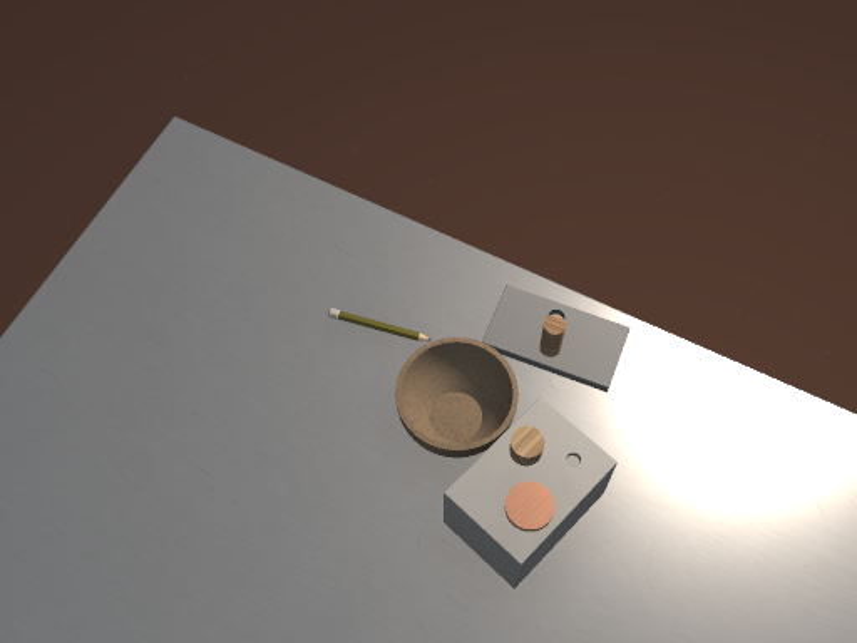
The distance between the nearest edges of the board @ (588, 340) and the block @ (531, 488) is 5.4 centimetres.
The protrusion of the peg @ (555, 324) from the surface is 4.1 centimetres.
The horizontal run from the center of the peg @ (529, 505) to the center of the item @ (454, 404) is 10.9 centimetres.
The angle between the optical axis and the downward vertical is 27°.
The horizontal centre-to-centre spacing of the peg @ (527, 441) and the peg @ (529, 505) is 4.3 centimetres.
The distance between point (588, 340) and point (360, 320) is 19.0 centimetres.
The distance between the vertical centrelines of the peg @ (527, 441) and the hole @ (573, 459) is 3.5 centimetres.
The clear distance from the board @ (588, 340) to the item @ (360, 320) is 4.2 centimetres.
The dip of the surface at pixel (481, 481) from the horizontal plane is 0°.
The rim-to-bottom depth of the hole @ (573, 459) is 0.6 centimetres.
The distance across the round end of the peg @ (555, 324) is 1.8 centimetres.
